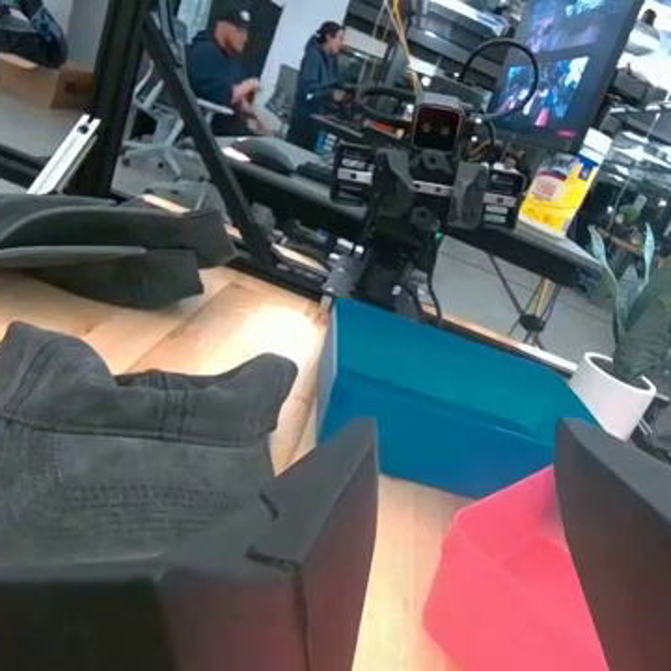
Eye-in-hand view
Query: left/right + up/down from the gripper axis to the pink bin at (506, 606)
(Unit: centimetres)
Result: 3.5 right, 17.5 down
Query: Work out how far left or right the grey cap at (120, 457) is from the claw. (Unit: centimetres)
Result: 16.0 left
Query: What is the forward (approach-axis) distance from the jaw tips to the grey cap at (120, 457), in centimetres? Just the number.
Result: 16.9
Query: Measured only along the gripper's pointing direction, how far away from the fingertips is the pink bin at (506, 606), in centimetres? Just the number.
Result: 13.9
